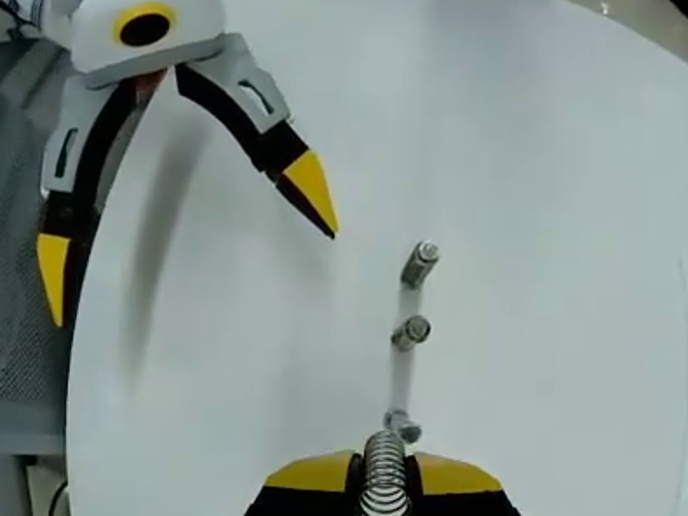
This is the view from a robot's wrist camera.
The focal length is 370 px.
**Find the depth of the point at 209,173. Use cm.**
Around 28.7 centimetres.

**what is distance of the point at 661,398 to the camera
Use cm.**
It's about 22.2 centimetres away.

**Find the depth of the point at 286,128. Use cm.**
That's 18.7 centimetres.

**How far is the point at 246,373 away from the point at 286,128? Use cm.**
About 15.8 centimetres.

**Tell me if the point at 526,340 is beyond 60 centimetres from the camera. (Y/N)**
N

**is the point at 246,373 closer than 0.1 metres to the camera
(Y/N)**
N

